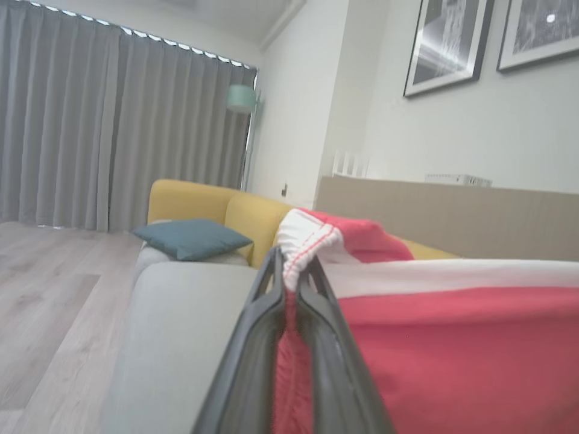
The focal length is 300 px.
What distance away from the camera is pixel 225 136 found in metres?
3.514

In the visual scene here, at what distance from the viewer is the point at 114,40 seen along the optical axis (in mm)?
2950

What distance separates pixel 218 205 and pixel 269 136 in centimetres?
82.3

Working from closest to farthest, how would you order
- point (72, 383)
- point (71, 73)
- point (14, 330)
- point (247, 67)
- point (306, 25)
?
point (72, 383), point (14, 330), point (306, 25), point (71, 73), point (247, 67)

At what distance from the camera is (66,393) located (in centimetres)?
90.7

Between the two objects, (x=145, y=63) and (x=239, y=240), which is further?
(x=145, y=63)

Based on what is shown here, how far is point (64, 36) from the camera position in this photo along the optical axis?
279.0 centimetres

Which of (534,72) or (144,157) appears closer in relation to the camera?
(534,72)

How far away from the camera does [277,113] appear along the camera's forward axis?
8.843 ft

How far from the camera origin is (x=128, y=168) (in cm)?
317.3

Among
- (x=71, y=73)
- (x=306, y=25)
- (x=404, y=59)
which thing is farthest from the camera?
(x=71, y=73)

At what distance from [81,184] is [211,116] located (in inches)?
61.30

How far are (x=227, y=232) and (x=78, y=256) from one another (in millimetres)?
1379

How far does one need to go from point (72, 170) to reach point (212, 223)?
7.108ft

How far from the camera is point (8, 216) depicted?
2.803 metres

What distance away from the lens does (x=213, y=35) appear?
3.294 metres

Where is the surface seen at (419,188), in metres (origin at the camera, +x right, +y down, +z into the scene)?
(0.485, -0.104, 1.105)

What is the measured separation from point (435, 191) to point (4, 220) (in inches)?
147.77

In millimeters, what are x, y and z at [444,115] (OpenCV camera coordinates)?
(719, -471, 1373)

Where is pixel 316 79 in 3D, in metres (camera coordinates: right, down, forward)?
(0.181, -0.933, 2.030)

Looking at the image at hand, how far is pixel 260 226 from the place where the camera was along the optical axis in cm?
170.6

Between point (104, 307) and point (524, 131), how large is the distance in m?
2.047

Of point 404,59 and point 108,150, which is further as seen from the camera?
point 108,150
